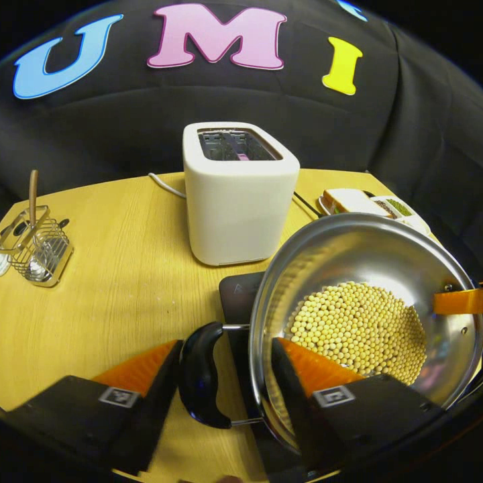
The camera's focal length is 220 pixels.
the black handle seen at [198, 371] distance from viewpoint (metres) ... 0.10
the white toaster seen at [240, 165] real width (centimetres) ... 11
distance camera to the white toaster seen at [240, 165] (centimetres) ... 19
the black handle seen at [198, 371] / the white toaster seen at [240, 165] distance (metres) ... 0.19
